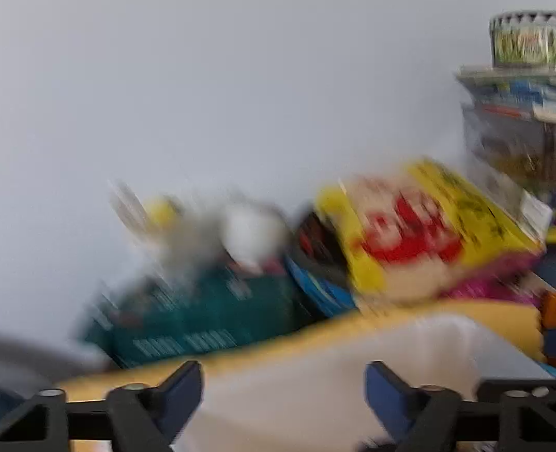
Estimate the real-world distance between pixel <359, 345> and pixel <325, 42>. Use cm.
47.6 cm.
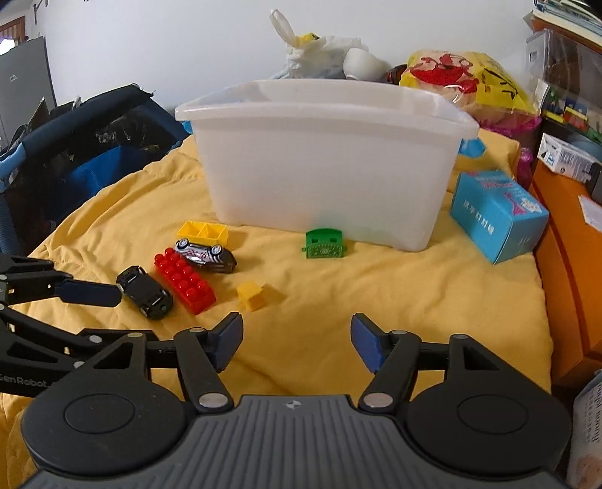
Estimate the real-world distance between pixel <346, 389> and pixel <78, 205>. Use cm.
75.0 cm.
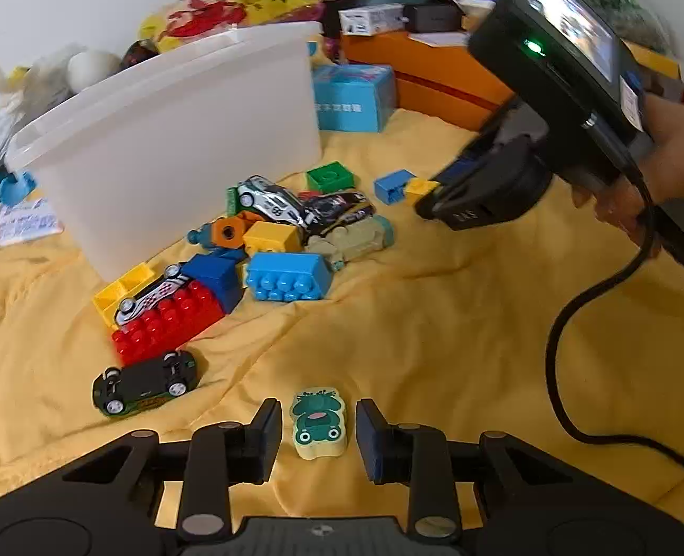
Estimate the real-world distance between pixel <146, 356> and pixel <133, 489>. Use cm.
17.2 cm.
